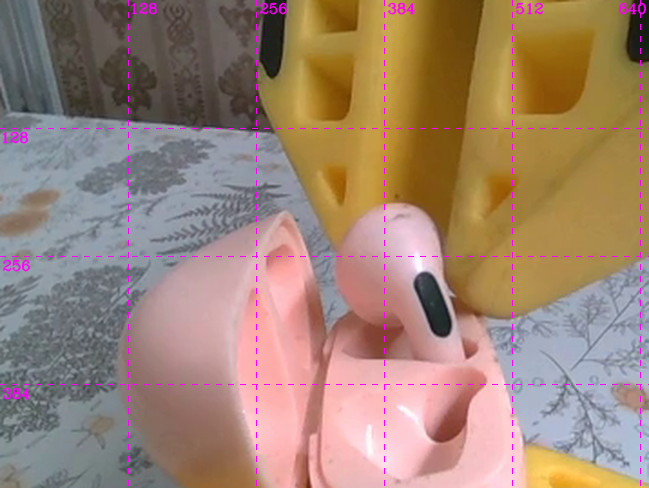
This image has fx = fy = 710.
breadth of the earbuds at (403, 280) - 1.3 cm.
